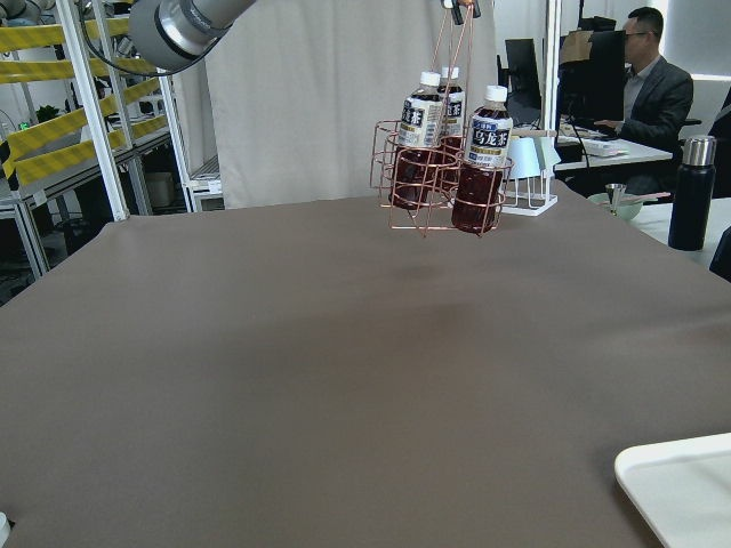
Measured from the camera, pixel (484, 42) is 73.7in away.
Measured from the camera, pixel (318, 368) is 26.3in away.
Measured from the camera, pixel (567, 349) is 25.9in away.
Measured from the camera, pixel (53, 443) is 22.5in away.
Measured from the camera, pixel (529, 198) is 49.1in away.
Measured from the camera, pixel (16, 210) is 77.8in away.
